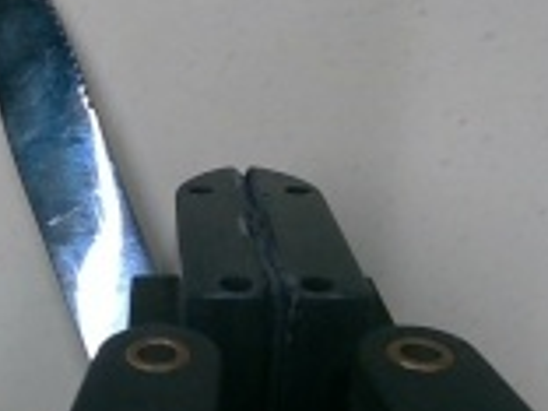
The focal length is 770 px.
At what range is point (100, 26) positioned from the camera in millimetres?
130

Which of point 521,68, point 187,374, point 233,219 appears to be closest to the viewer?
point 187,374

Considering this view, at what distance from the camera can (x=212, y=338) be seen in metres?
0.081

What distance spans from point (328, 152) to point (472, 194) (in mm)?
21

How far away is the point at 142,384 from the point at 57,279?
0.048 metres

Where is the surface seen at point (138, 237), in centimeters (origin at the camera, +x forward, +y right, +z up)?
(10.1, -1.8, -0.4)

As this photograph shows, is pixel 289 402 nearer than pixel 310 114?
Yes

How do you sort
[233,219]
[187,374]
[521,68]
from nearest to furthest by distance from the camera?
[187,374], [233,219], [521,68]

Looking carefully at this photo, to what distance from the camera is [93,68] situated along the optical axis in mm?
127

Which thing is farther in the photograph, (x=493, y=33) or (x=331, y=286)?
(x=493, y=33)

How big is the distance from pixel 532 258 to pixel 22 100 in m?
0.082

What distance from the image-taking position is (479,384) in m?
0.073

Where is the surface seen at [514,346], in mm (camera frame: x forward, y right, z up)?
(104, 32, -19)

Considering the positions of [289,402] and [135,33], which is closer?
[289,402]

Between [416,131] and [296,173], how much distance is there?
0.018 metres

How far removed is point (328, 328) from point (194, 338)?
1.4 centimetres

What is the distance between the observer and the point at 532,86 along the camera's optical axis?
0.381 ft

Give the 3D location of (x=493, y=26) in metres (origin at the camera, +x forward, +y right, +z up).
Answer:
(0.120, 0.032, 0.026)

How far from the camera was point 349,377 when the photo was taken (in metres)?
0.081

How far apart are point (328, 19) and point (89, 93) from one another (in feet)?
0.132

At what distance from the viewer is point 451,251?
109 millimetres

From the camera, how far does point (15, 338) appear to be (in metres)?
0.112

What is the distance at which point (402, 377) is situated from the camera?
73 mm
